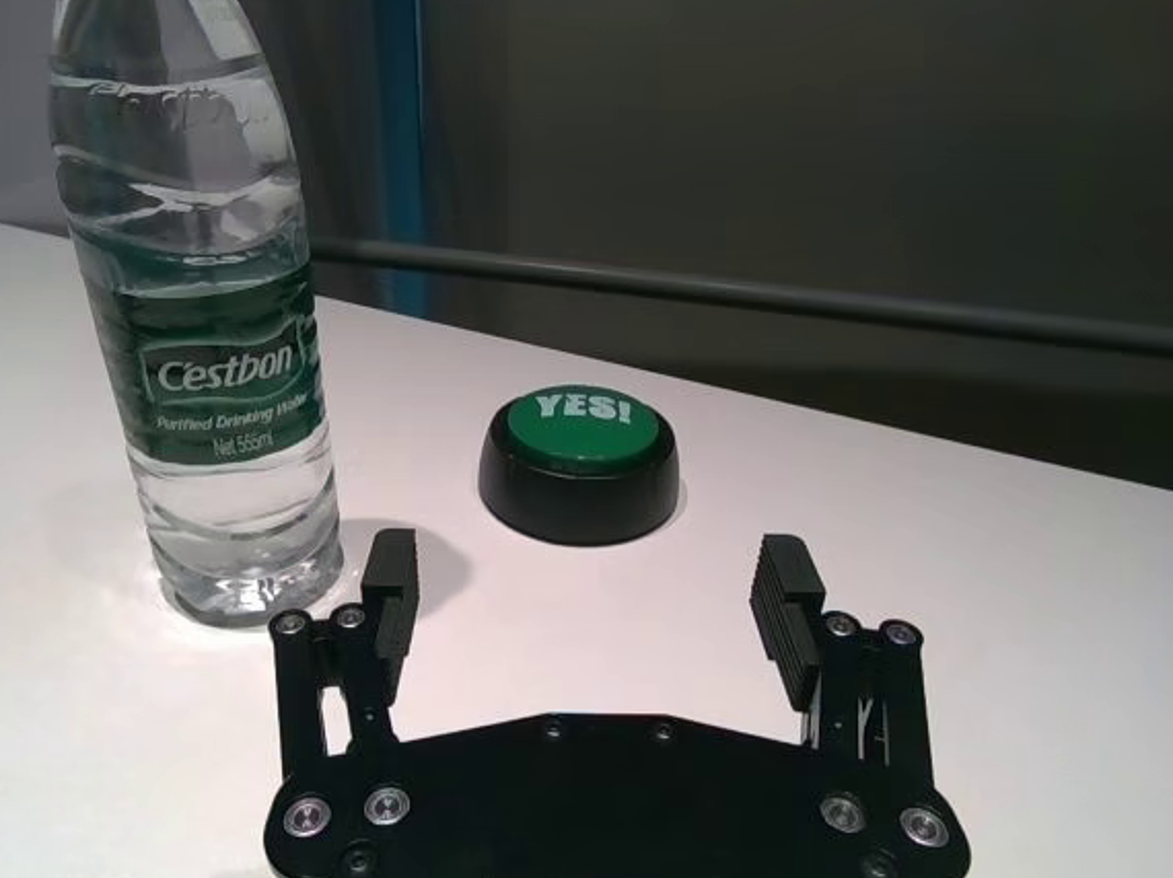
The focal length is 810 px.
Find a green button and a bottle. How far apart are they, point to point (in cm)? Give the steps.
Green button: at (577, 426), depth ≈ 33.5 cm
Bottle: at (180, 179), depth ≈ 20.2 cm
Gap across the image ≈ 12.1 cm
Depth gap = 33.5 − 20.2 = 13.3 cm
Total distance = √(gap across the image² + depth gap²) = √(12.1² + 13.3²) = 18.0 cm
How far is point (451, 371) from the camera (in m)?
0.475
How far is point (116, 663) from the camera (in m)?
0.274
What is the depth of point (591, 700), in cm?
26.6
